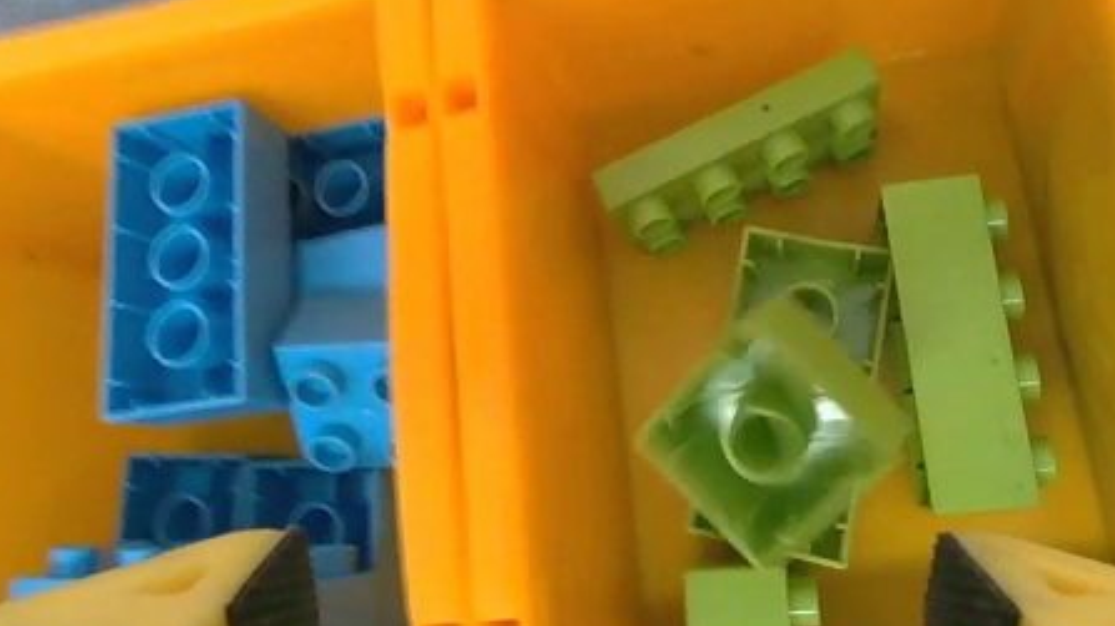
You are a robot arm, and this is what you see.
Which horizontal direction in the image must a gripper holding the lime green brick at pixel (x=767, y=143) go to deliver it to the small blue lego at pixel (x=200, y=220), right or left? left
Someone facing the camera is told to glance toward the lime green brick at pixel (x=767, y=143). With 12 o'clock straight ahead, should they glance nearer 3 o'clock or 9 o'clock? 9 o'clock
